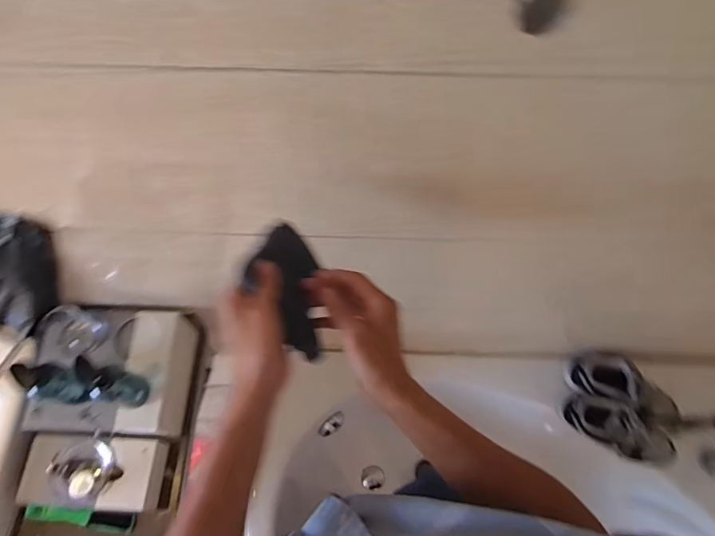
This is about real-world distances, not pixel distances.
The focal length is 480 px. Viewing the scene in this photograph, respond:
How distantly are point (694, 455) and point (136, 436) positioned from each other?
1.246 meters

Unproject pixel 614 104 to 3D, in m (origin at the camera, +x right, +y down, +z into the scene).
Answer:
(0.549, -0.348, 1.016)

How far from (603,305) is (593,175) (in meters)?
0.334

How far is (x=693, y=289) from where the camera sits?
99.3 centimetres

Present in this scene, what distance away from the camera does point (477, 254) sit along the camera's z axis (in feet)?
4.906

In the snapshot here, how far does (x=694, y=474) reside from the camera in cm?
111.0

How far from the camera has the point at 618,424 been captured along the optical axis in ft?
3.552

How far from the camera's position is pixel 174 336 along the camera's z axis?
0.961 metres

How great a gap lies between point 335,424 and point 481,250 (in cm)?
68.6

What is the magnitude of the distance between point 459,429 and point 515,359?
1126 mm

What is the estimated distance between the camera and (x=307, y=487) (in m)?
1.505

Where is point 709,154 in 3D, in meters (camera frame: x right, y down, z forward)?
(0.651, -0.210, 0.879)

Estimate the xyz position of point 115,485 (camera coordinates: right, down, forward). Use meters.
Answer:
(-0.457, 0.411, 0.899)

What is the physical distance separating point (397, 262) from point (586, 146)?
710 millimetres

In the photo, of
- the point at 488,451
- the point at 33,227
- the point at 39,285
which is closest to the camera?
the point at 488,451

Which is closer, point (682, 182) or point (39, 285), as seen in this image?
point (39, 285)

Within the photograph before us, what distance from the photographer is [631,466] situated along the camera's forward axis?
1.170m

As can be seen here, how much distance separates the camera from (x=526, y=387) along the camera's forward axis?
1496 millimetres

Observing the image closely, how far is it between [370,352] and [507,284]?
1.096 metres

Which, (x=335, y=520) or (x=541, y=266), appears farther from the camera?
(x=541, y=266)

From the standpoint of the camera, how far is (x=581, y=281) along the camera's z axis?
1.254m

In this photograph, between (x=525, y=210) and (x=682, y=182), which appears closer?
(x=682, y=182)

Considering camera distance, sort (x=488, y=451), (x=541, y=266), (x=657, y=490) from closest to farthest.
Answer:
(x=488, y=451)
(x=657, y=490)
(x=541, y=266)
